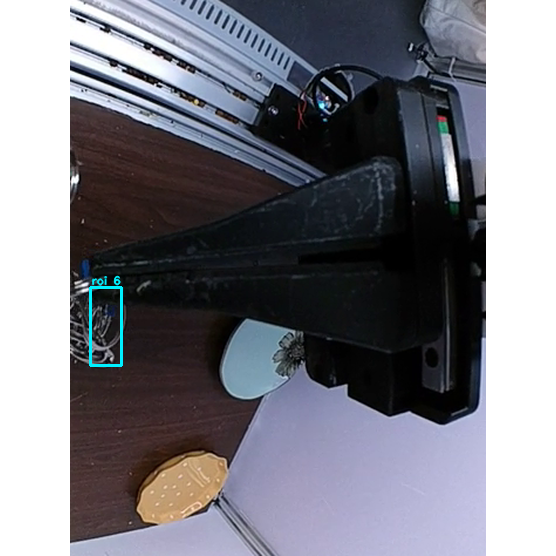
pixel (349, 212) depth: 3.5 inches
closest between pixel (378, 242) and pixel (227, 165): pixel (378, 242)
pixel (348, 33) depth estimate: 18.8 inches
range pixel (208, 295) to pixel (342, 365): 2.7 inches
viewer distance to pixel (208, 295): 3.5 inches
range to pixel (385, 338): 3.6 inches
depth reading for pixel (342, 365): 5.5 inches
